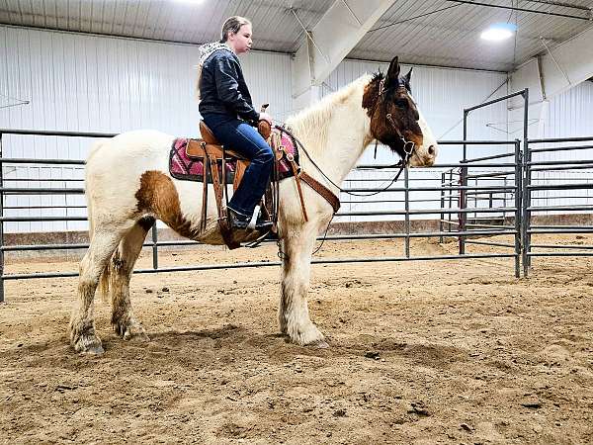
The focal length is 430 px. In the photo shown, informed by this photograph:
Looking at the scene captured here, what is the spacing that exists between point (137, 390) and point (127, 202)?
123cm

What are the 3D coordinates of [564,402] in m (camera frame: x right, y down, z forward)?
(1.25, 0.84, 2.01)

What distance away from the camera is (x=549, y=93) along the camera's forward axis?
13750mm

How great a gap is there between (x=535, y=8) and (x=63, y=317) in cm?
1261

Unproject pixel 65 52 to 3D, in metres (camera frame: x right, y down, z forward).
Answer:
(-5.69, -4.18, 10.66)

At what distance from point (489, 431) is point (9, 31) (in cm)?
1248

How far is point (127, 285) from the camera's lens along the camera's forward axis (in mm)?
3230

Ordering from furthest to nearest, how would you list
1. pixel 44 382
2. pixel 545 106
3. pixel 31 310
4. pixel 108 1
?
pixel 545 106 → pixel 108 1 → pixel 31 310 → pixel 44 382

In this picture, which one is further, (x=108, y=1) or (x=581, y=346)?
(x=108, y=1)

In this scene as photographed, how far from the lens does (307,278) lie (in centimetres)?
303

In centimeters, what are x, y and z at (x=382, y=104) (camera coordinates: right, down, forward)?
(62, -85, 311)

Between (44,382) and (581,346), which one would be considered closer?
(44,382)

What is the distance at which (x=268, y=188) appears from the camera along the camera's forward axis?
290 centimetres

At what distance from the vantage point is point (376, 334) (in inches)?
124

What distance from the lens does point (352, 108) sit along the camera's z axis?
3176 millimetres

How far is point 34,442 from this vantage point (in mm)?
1719

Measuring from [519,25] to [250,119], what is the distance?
12.1m

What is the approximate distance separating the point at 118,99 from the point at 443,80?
10.2 meters

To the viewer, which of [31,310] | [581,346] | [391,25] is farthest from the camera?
[391,25]

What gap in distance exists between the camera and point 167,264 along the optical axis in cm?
744

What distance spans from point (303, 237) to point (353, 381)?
3.42ft

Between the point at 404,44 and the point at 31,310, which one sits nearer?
the point at 31,310

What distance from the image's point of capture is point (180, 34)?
11.2 m
